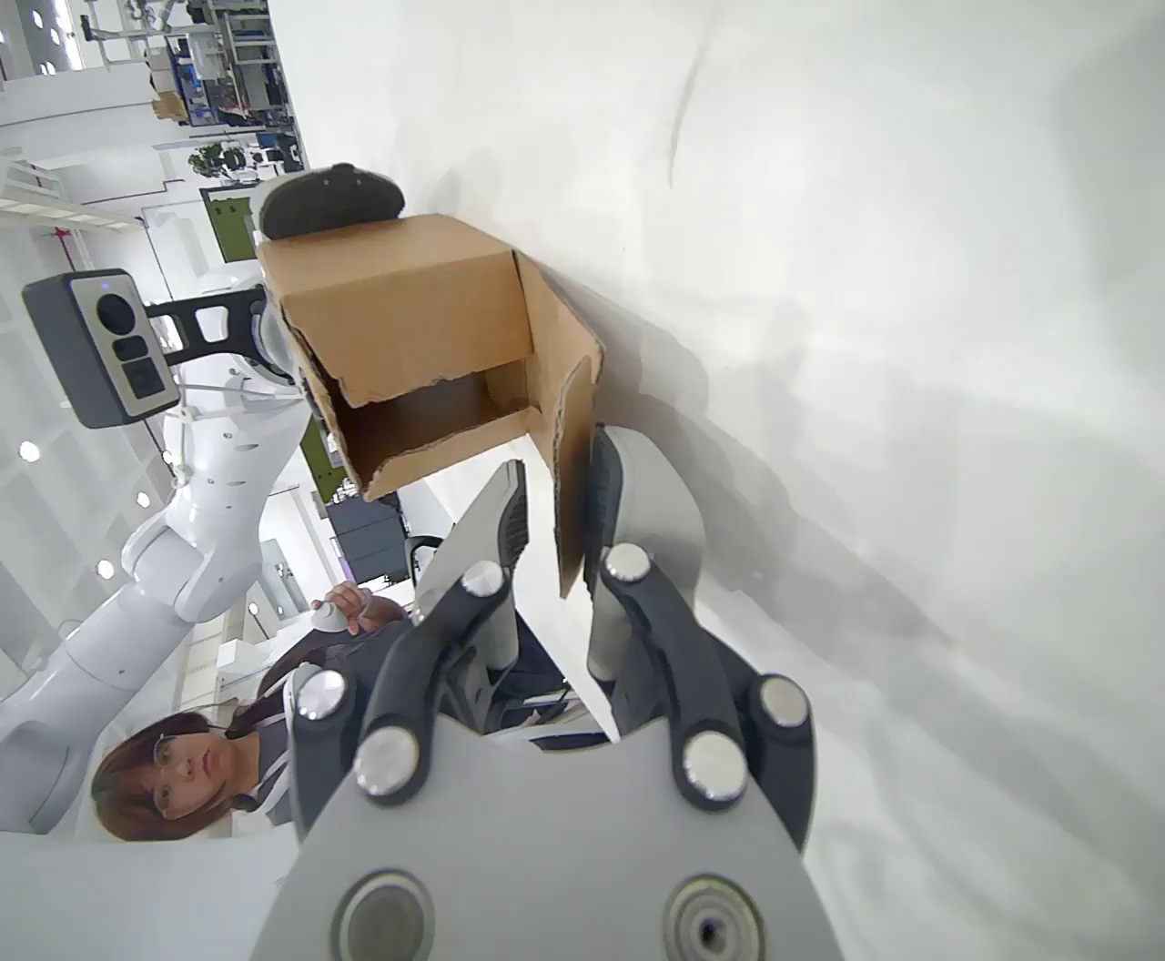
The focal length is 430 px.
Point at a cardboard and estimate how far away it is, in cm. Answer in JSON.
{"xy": [439, 348], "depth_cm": 14.5}
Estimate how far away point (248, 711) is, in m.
0.76
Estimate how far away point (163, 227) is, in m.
4.62
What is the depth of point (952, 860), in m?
0.08
